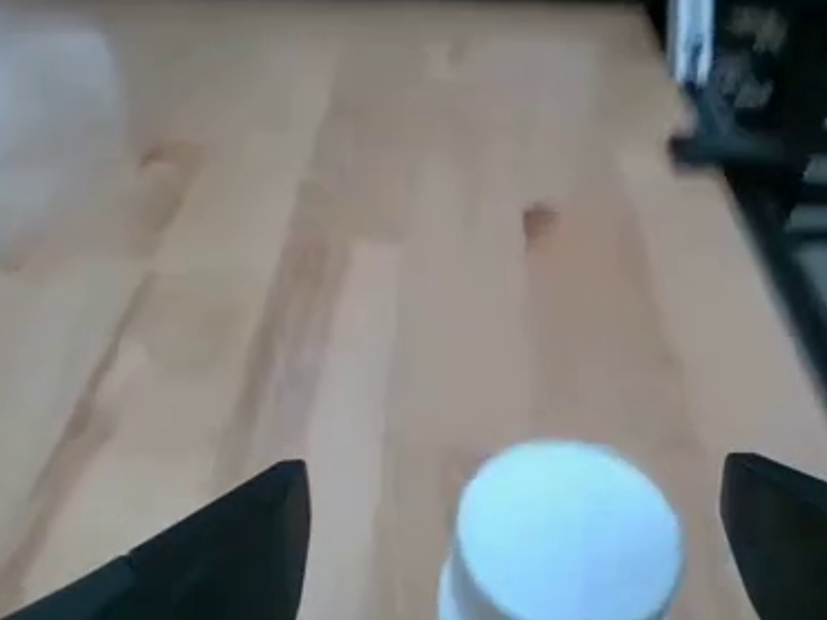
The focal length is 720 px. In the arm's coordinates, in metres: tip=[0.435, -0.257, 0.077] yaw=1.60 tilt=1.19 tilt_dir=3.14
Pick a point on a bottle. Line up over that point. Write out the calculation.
Bottle: pixel (562, 592)
Spot straight below the gripper: (504, 511)
Offset right in the picture ≈ 0.009 m
Offset up in the picture ≈ -0.014 m
Picture right, in the arm's axes = (cos(yaw), sin(yaw)) = (cos(1.60), sin(1.60)) = (-0.029, 1.000)
Picture up, in the arm's axes = (-sin(yaw), cos(yaw)) = (-1.000, -0.029)
Move = offset right · picture right + offset up · picture up = 0.009 · (-0.029, 1.000) + (-0.014) · (-1.000, -0.029) = (0.014, 0.009) m
New position = tip + move = (0.435, -0.257) + (0.014, 0.009) = (0.449, -0.248) m
Distance to move = √(0.014² + 0.009²) = 0.017 m
Already lined up (within 0.02 m)? 0.017 < 0.02, so yes
